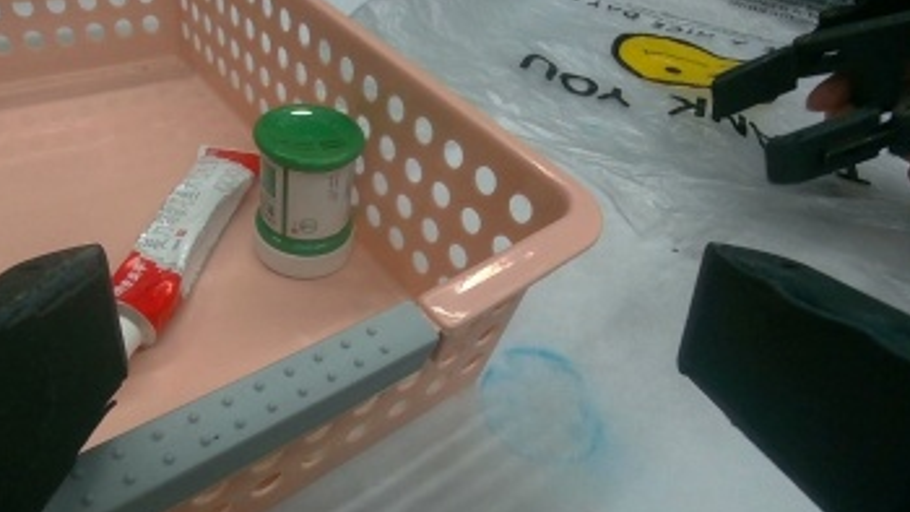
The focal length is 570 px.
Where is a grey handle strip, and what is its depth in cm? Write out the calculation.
Position in the image: (240, 422)
Endpoints: (195, 400), (234, 470)
Size in the image = √((234 - 195)² + (470 - 400)²) = 80 px
True size ≈ 1.4 cm
Distance from the camera = focal length × true size / size in the image = 570 × 1.4 / 80 = 10.0 cm
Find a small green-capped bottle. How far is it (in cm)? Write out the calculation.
Position in the image: (305, 188)
Endpoints: (309, 105), (309, 276)
Size in the image = 276 - 105 = 171 px
True size ≈ 6.4 cm
Distance from the camera = focal length × true size / size in the image = 570 × 6.4 / 171 = 21.3 cm
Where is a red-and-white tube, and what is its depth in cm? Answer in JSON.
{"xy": [178, 227], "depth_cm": 21.3}
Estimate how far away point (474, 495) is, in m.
0.179
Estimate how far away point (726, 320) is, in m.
0.078
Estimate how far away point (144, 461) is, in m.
0.084
